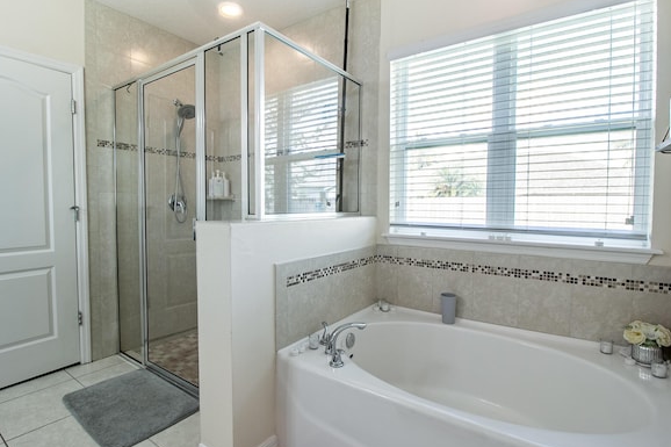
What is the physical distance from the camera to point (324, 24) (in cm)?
264

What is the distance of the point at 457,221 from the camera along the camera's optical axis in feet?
7.20

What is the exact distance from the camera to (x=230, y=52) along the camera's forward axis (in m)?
1.85

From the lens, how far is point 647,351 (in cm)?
158

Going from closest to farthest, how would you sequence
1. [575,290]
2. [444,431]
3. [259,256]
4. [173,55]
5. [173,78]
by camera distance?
[444,431] → [259,256] → [575,290] → [173,78] → [173,55]

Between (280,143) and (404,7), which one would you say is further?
(404,7)

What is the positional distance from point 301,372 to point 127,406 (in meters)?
1.18

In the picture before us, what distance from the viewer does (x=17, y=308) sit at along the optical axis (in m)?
2.17

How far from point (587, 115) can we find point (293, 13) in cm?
209

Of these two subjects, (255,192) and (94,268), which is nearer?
(255,192)

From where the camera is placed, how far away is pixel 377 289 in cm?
246

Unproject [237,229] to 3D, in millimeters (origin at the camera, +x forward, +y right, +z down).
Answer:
(1427, -408, 24)

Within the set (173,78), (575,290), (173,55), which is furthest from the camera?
(173,55)

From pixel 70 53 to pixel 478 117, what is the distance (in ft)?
9.02

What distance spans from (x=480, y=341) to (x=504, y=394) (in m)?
0.28

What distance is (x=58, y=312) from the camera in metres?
2.34

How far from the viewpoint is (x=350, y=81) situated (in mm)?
2423

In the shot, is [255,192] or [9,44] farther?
[9,44]

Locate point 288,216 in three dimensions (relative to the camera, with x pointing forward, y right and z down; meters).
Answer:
(1.92, -0.26, -0.04)

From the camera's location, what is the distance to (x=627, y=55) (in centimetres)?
172

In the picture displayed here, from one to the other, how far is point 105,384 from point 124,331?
1.71 feet

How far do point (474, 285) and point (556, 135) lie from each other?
3.05 ft

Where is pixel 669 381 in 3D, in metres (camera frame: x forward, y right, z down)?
(1.47, 1.37, 0.65)
